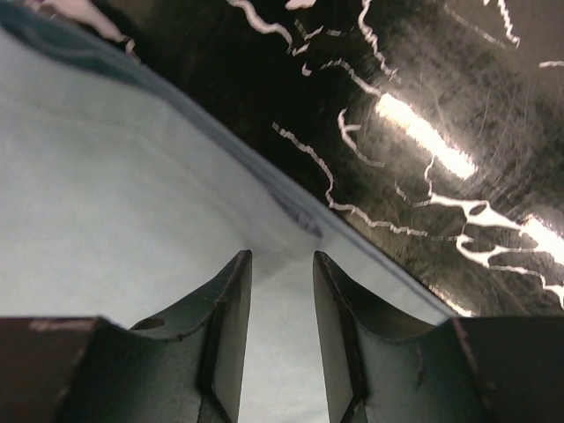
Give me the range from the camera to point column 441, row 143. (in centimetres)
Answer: 12.9 cm
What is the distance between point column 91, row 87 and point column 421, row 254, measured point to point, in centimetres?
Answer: 15.0 cm
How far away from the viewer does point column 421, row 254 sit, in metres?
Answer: 0.156 m
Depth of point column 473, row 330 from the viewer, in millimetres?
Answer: 34 mm
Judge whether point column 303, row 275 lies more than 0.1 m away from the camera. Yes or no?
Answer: Yes
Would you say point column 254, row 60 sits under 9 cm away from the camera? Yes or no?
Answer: No
